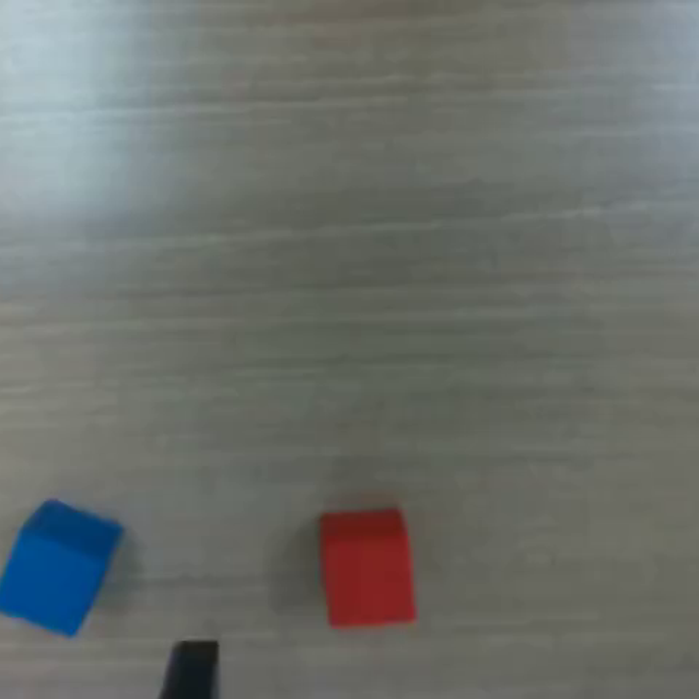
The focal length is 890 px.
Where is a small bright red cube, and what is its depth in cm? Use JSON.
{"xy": [364, 545], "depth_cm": 25.0}
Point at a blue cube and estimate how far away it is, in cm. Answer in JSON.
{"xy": [63, 549], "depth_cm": 25.0}
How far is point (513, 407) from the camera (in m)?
0.270
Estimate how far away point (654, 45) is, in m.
0.255
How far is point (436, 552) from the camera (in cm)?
27.7
